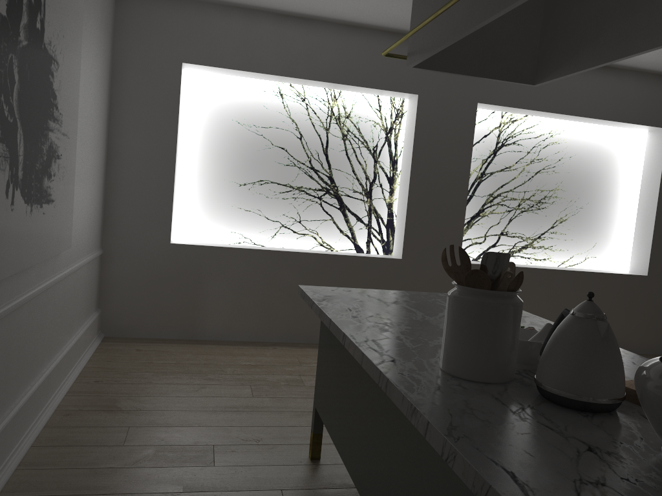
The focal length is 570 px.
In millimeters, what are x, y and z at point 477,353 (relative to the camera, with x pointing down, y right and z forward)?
(236, 327, 1281)

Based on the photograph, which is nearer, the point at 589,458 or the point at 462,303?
the point at 589,458

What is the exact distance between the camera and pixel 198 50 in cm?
398

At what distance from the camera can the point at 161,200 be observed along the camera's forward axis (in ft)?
13.2

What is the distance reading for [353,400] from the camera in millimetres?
1839

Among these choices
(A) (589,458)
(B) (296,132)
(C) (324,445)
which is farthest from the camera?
(B) (296,132)

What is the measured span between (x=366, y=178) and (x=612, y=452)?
3907mm

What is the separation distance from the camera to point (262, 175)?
4.57 metres

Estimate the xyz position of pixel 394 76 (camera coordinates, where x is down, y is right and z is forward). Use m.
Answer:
(-1.29, 0.47, 4.29)

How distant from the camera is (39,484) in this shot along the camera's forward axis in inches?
80.4

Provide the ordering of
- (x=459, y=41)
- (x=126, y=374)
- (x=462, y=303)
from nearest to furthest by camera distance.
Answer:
1. (x=462, y=303)
2. (x=459, y=41)
3. (x=126, y=374)

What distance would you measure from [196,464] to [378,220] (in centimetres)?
290

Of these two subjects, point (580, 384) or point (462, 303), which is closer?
point (580, 384)

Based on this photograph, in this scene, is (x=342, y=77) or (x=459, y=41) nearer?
(x=459, y=41)

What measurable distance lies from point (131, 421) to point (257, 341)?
65.0 inches

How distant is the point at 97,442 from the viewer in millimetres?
2409

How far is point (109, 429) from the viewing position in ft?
8.32

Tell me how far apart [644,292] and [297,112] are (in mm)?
3347

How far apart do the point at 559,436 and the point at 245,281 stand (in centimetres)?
337

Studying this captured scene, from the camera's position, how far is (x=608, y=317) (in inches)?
193

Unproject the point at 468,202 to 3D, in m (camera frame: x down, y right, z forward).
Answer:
(-0.40, 1.19, 4.97)

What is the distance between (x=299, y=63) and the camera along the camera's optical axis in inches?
163

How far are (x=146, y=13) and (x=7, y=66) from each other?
2.35 meters
